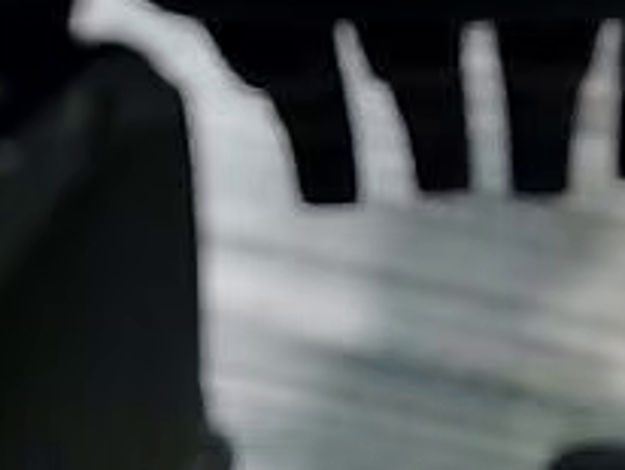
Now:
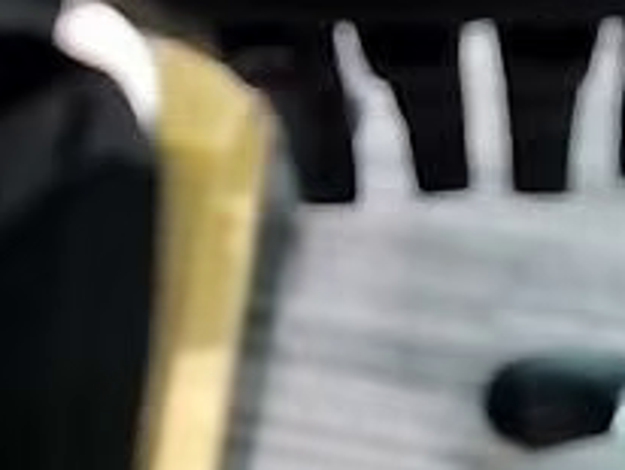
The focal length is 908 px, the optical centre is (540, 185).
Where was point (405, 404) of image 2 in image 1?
out of view
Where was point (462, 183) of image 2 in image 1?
on the gripper
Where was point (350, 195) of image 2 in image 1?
on the gripper
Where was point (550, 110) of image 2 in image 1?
on the gripper
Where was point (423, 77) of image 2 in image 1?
on the gripper
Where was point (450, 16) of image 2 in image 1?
on the gripper
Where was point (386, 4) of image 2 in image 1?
on the gripper
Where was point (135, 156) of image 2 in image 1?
on the gripper
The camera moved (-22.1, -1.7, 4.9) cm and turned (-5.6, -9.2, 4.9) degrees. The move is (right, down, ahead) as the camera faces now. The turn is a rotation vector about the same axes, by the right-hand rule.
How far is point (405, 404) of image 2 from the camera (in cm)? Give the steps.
In image 1: out of view, so can't triangulate
Estimated depth ≈ 59.3 cm
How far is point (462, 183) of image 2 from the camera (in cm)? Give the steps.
In image 1: it moves with the camera, so can't triangulate
Estimated depth ≈ 13.5 cm
